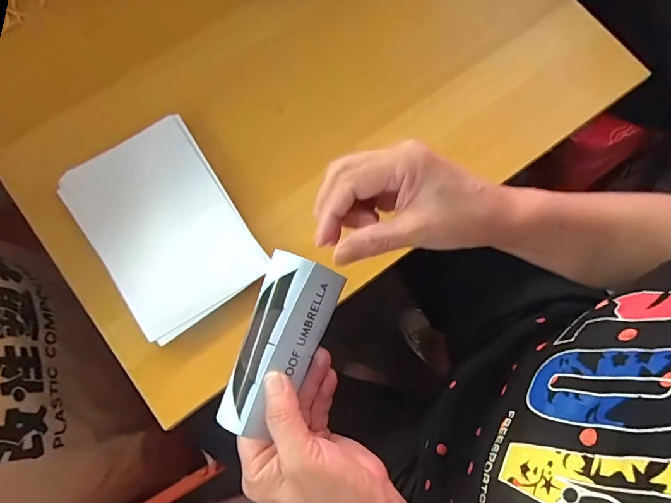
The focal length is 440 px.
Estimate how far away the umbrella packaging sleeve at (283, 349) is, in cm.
28.4
